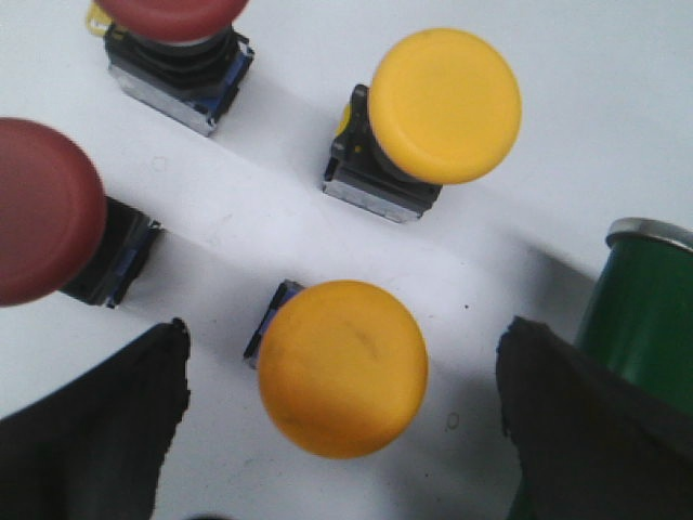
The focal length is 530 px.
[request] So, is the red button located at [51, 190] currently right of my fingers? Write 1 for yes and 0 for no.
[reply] 0
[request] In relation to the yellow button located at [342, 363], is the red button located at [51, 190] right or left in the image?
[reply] Left
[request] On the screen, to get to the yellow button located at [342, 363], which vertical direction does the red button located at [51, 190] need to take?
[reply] Down
